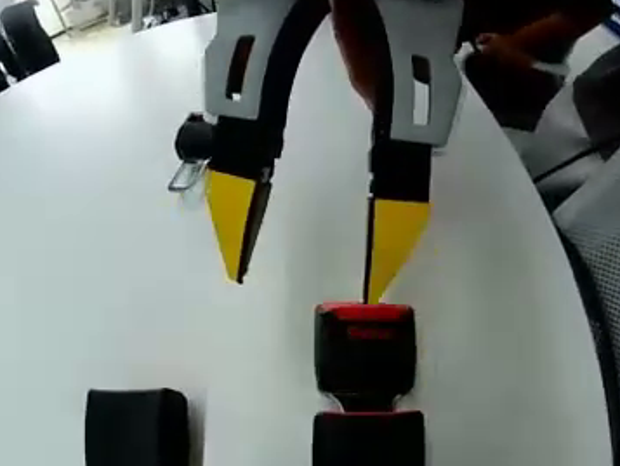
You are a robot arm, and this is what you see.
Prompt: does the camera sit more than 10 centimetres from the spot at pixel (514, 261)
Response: yep

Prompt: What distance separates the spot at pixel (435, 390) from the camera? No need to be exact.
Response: 18 centimetres, roughly.

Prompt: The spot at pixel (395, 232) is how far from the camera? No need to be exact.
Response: About 14 centimetres from the camera.

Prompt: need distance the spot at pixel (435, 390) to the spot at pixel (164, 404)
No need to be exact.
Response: Looks like 14 centimetres.

